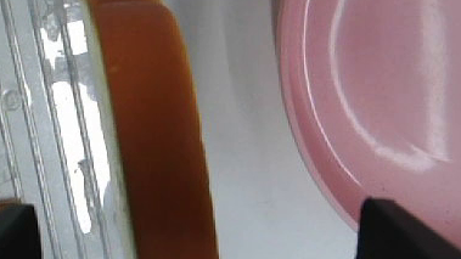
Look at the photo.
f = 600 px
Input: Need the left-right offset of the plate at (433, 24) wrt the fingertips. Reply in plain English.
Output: The left/right gap between the gripper fingers and the plate measures 10.5 centimetres right.
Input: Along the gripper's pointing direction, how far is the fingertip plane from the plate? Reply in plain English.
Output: The remaining forward travel before the fingers are even with the plate is 15.3 centimetres.
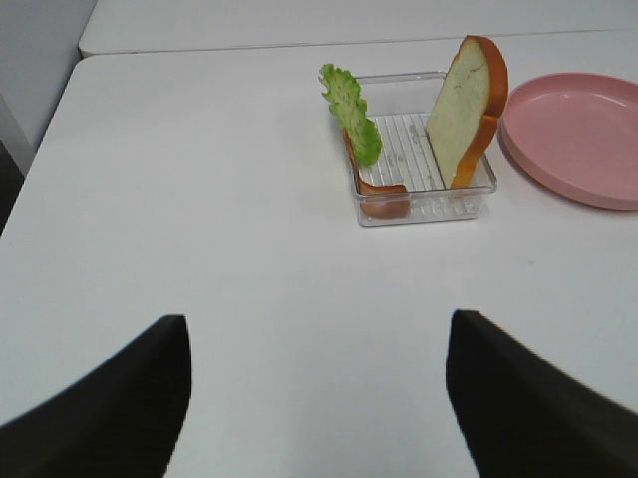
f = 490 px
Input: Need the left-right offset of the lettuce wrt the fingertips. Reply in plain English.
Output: The left/right gap between the gripper fingers and the lettuce measures 4.1 centimetres right.
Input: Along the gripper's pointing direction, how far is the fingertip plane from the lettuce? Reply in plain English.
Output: The remaining forward travel before the fingers are even with the lettuce is 44.2 centimetres.
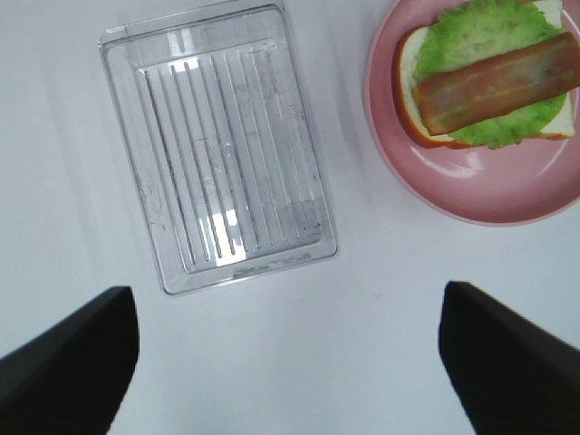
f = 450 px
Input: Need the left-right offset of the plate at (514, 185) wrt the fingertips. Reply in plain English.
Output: The left/right gap between the gripper fingers and the plate at (514, 185) measures 18.9 centimetres right.
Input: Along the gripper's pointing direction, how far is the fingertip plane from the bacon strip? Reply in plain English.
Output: The remaining forward travel before the fingers are even with the bacon strip is 24.3 centimetres.
